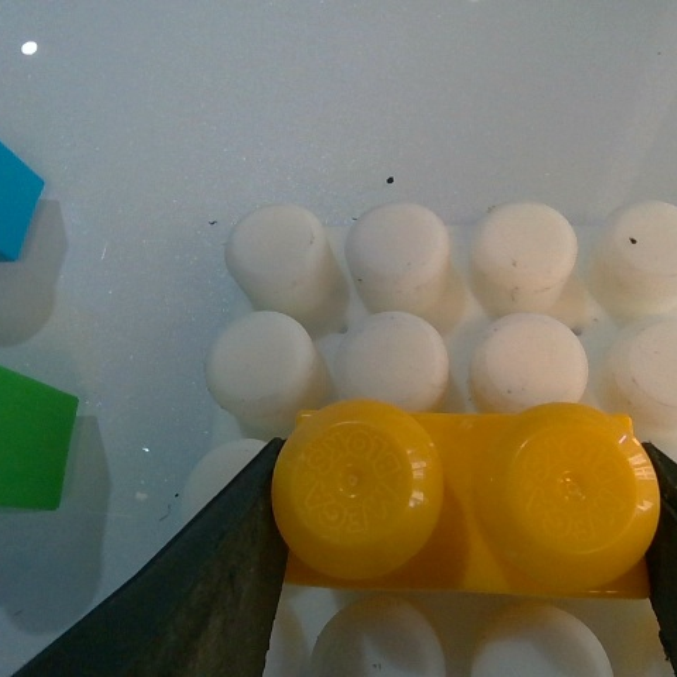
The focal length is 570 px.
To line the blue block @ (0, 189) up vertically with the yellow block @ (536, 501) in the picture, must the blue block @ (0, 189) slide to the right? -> yes
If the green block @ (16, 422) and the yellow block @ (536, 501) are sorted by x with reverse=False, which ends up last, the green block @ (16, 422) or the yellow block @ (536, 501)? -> the yellow block
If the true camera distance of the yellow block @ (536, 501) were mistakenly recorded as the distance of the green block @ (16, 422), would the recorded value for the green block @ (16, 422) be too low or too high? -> too low
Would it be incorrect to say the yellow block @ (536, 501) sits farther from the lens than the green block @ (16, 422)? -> yes
